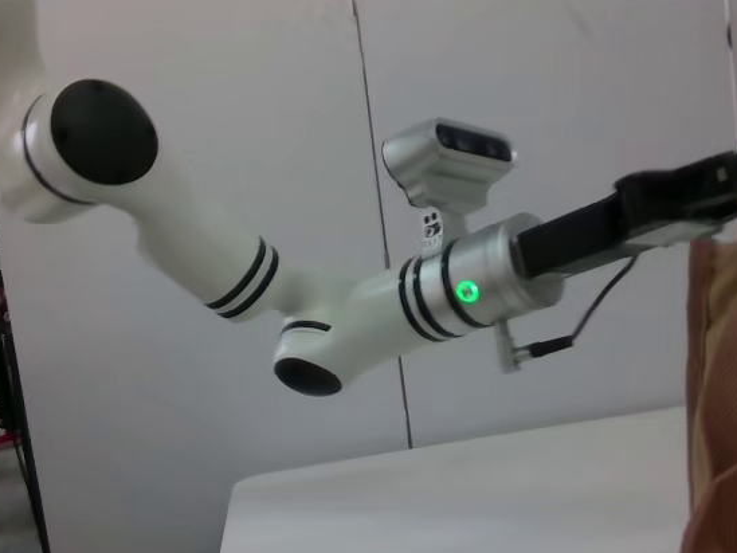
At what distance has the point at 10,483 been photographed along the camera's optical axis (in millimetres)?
3025

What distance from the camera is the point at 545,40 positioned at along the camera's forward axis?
864 mm

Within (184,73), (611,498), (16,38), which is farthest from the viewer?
(184,73)

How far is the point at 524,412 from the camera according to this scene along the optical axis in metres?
0.890

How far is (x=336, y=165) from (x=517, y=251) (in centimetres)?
42.7

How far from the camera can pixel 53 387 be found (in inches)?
32.79

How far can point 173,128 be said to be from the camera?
82.0 cm

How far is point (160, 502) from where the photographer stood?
33.51 inches

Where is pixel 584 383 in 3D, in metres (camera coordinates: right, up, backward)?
(0.239, -0.118, -0.898)

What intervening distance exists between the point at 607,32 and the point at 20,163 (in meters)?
0.641

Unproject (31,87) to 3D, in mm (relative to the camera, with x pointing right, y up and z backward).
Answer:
(-187, 105, -459)

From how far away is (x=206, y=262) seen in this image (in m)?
0.515

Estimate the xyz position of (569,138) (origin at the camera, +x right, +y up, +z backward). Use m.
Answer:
(0.216, 0.148, -0.876)

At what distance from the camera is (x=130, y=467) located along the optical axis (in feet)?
2.774

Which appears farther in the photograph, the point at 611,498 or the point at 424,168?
the point at 611,498

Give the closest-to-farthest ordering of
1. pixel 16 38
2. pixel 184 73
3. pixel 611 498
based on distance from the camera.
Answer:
1. pixel 16 38
2. pixel 611 498
3. pixel 184 73

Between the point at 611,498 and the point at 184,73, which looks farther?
the point at 184,73

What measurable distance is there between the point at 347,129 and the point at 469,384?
302mm

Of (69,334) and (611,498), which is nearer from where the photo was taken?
(611,498)

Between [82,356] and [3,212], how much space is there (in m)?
0.162

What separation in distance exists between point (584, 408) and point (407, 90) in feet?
1.302

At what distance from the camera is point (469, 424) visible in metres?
0.881

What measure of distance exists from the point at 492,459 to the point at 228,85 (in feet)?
1.489
